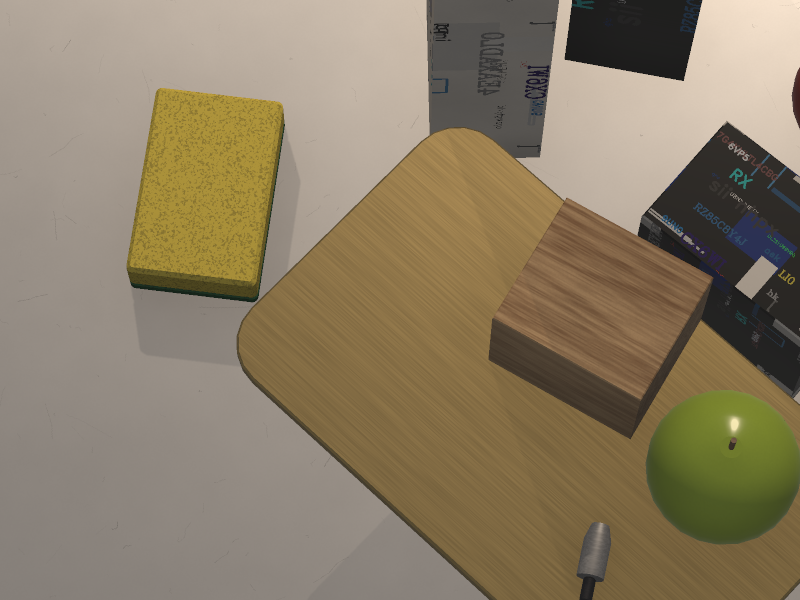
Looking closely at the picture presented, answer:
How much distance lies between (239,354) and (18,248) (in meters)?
0.16

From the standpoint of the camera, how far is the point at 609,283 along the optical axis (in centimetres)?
122.4

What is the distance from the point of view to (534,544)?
124.6 cm

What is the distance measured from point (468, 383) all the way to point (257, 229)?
0.14 m

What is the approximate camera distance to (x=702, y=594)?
1.24 meters

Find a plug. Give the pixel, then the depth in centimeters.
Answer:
[593, 558], 123.1 centimeters

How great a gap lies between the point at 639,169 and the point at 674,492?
233 mm

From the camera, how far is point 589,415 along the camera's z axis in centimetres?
126.3

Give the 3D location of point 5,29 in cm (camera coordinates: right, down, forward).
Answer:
(-19.4, -13.3, 141.2)

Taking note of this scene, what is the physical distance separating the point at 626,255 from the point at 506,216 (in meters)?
0.09

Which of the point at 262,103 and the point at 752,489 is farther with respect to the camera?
the point at 262,103

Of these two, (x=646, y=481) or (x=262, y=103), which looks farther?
(x=262, y=103)

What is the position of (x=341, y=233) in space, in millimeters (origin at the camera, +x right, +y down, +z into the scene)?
(-26, -30, 1293)

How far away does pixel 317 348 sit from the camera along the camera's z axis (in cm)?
127.5

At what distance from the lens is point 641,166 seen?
138.9cm

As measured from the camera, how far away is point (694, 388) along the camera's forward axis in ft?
4.16

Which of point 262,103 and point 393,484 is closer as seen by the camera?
point 393,484

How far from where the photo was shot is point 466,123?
1.35 metres
